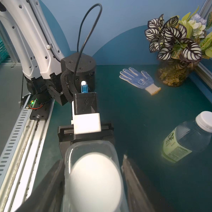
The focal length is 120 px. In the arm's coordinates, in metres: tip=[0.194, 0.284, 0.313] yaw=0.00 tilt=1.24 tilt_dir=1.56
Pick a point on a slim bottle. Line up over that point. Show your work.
Slim bottle: at (188, 139)
Spot straight below the gripper: (98, 168)
Gap right in the image ≈ 0.229 m
Gap up in the image ≈ 0.108 m
Image right, in the arm's axes = (cos(yaw), sin(yaw)) = (cos(0.00), sin(0.00)) = (1.000, 0.000)
Image up, in the arm's axes = (-sin(yaw), cos(yaw)) = (0.000, 1.000)
Move = gap right × image right + gap up × image up = 0.229 × (1.000, 0.000) + 0.108 × (0.000, 1.000) = (0.229, 0.108) m
Target = tip + move = (0.194, 0.284) + (0.229, 0.108) = (0.423, 0.392) m
Length of the move = √(0.229² + 0.108²) = 0.253 m
Already lined up (within 0.02 m)? 0.253 ≥ 0.02, so no
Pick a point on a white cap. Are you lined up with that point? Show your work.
White cap: at (209, 121)
Spot straight below the gripper: (98, 168)
Gap right in the image ≈ 0.243 m
Gap up in the image ≈ 0.116 m
Image right, in the arm's axes = (cos(yaw), sin(yaw)) = (cos(0.00), sin(0.00)) = (1.000, 0.000)
Image up, in the arm's axes = (-sin(yaw), cos(yaw)) = (0.000, 1.000)
Move = gap right × image right + gap up × image up = 0.243 × (1.000, 0.000) + 0.116 × (0.000, 1.000) = (0.243, 0.116) m
Target = tip + move = (0.194, 0.284) + (0.243, 0.116) = (0.437, 0.400) m
Length of the move = √(0.243² + 0.116²) = 0.269 m
Lined up (within 0.02 m)? 0.269 ≥ 0.02, so no
